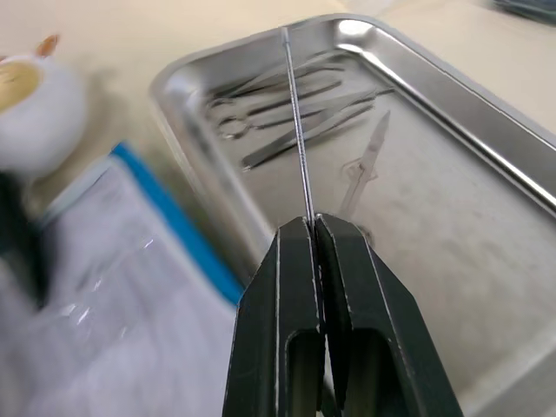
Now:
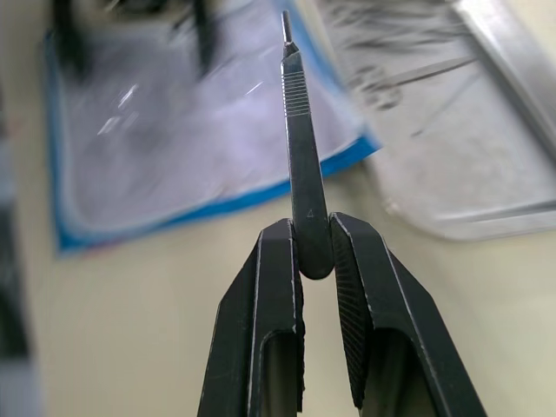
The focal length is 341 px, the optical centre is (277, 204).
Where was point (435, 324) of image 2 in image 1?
on the gripper
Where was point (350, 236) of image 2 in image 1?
on the gripper
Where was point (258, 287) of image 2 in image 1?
on the gripper
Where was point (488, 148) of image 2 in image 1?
[475, 236]
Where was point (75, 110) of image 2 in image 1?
out of view
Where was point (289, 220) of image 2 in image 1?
on the gripper
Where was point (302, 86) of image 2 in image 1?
moved
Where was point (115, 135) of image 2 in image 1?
out of view
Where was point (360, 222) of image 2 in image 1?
on the gripper
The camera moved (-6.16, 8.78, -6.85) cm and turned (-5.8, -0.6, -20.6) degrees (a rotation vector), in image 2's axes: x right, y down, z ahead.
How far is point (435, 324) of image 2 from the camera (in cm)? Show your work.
Same point in image 1: it moves with the camera, so can't triangulate
Depth by eye ≈ 6.0 cm
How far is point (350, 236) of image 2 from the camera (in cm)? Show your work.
Same point in image 1: it moves with the camera, so can't triangulate
Depth by eye ≈ 7.9 cm
